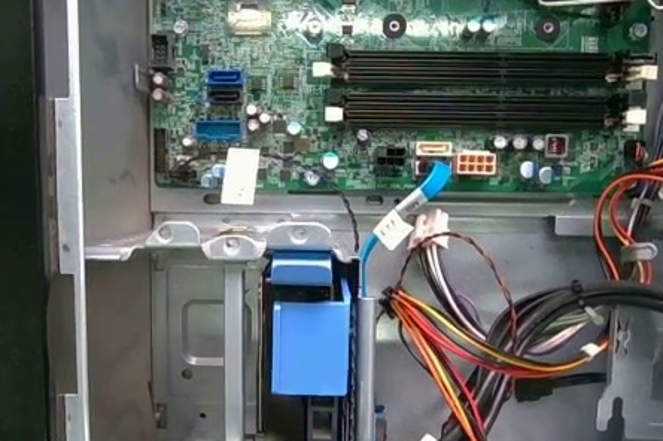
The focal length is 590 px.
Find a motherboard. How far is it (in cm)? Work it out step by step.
Position in the image: (365, 37)
Edges: (153, 39), (649, 44)
Apparent size = √((649 − 153)² + (44 − 39)²) = 496 px
Real size ≈ 23.9 cm
Distance from the camera = focal length × real size / apparent size = 590 × 23.9 / 496 = 28.4 cm
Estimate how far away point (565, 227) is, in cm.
29.7
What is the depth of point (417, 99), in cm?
28.3
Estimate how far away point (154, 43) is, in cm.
28.3
